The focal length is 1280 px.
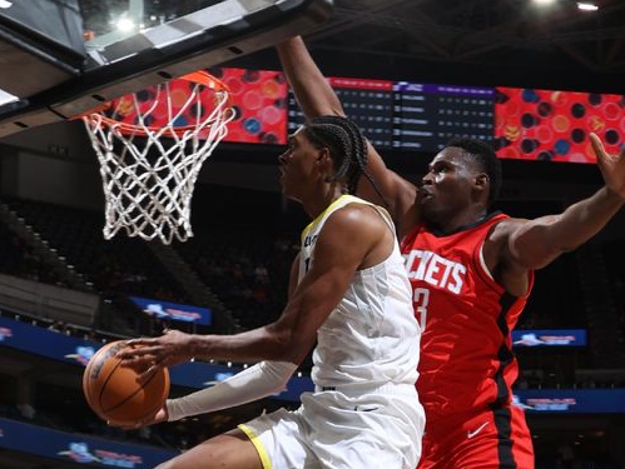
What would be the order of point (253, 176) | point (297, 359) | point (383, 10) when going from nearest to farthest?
point (297, 359)
point (383, 10)
point (253, 176)

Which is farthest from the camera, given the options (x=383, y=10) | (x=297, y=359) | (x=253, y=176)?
(x=253, y=176)

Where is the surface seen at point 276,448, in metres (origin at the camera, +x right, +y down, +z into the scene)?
(-0.11, 0.65, 3.87)

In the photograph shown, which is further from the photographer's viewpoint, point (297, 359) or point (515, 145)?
point (515, 145)

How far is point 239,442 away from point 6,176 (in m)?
25.5

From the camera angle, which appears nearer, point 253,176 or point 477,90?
point 477,90

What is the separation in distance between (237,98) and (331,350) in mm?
21006

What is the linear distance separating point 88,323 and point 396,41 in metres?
9.18

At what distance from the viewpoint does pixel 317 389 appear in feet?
13.2

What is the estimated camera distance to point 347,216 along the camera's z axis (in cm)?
398

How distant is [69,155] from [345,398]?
25.9 metres

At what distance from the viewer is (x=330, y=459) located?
12.7 feet

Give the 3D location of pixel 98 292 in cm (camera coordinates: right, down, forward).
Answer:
(-439, 118, 2631)

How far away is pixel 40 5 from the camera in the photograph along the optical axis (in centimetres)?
448

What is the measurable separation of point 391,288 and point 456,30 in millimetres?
21856

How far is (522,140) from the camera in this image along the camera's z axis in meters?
26.0

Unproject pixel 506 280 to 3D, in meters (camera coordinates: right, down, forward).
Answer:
(0.71, 0.17, 4.63)

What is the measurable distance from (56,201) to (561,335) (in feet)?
38.1

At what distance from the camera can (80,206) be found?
28970mm

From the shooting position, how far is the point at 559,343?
27812mm

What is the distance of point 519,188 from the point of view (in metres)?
31.0

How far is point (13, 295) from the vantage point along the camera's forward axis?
979 inches
